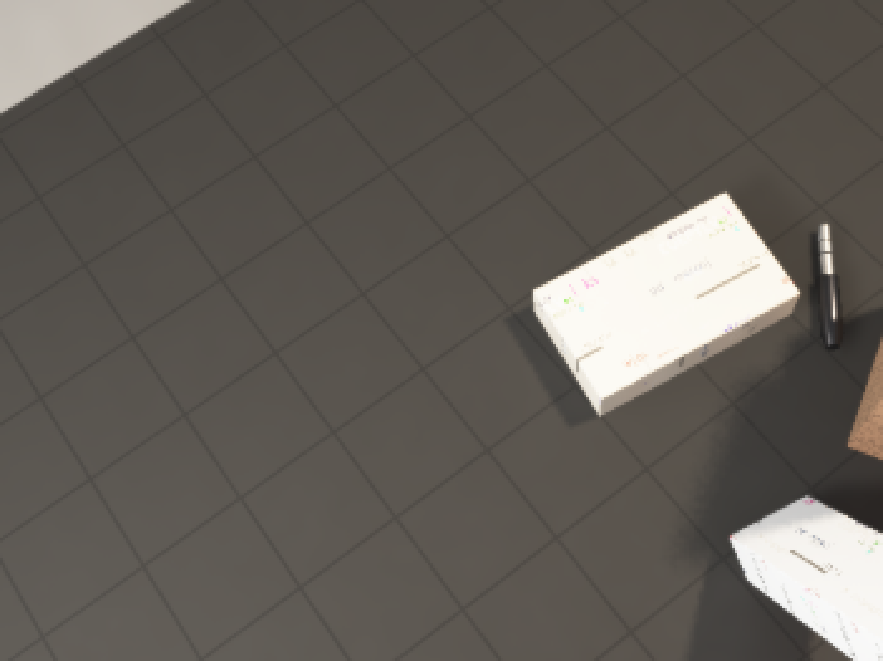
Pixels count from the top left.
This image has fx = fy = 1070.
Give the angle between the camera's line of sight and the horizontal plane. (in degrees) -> 65°.
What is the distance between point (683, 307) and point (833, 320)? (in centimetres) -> 7.6 centimetres.
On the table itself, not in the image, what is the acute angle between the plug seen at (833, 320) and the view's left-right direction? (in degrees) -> 86°.
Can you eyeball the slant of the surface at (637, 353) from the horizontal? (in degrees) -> 0°.
